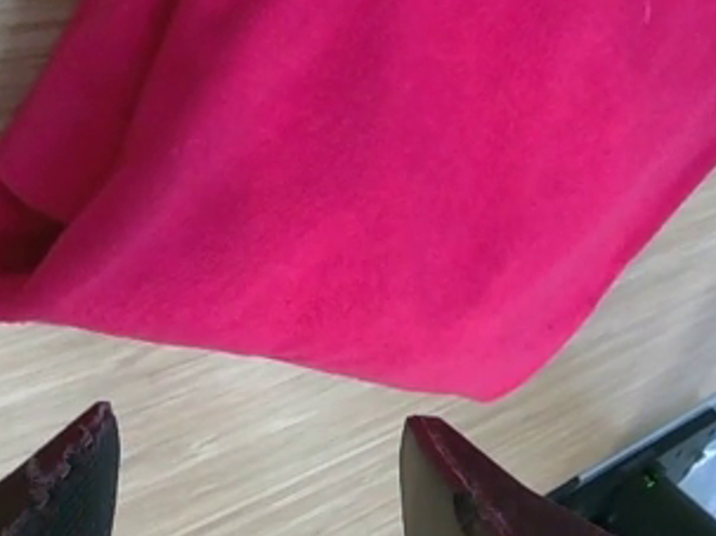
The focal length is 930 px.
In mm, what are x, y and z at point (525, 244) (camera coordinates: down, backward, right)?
(-6, -248, 43)

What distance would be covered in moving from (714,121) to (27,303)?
0.209m

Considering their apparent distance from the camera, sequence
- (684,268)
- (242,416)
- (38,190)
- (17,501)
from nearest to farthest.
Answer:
1. (17,501)
2. (38,190)
3. (242,416)
4. (684,268)

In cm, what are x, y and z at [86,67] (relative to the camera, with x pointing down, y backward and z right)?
(-3.3, -15.2, -4.5)

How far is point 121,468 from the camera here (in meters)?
0.245

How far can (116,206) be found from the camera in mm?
157

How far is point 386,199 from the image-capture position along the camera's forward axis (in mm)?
202

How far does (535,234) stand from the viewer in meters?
0.249

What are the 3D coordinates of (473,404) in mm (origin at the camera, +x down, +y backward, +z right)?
(55, -375, 46)

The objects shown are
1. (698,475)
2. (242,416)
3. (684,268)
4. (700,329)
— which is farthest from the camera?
(698,475)

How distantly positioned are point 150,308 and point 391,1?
73 millimetres

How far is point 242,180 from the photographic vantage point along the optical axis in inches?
6.78

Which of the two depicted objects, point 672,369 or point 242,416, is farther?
point 672,369

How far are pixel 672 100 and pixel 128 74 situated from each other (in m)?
0.157

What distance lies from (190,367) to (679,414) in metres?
0.450

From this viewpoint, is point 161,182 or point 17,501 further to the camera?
point 161,182

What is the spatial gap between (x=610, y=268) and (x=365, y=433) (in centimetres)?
10.0

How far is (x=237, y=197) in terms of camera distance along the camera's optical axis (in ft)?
0.568

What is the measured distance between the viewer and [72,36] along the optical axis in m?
0.152

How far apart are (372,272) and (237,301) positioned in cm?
3.7

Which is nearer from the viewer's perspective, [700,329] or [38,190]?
[38,190]

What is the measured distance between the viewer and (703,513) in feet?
1.852

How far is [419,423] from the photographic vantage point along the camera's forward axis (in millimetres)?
134
